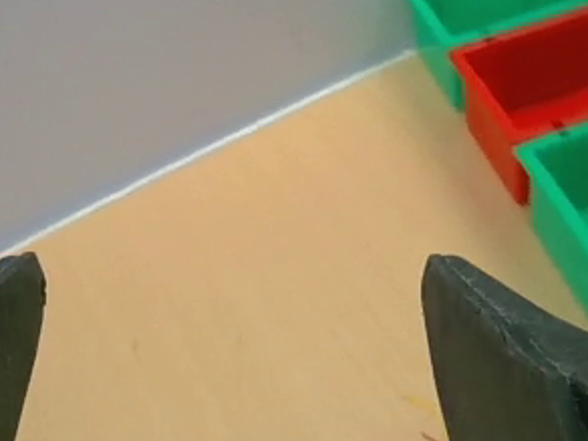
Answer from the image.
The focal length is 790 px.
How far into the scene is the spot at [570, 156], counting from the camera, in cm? The spot at [570, 156] sits about 54 centimetres away.
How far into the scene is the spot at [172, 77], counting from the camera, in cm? It's 65 centimetres away.
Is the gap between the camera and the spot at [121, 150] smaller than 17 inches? no
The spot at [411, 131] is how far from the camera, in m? Close to 0.68 metres.
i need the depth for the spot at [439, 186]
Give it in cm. Roughly 63 centimetres from the viewpoint.
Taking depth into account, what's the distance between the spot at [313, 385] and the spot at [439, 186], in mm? Best guess: 198 millimetres.
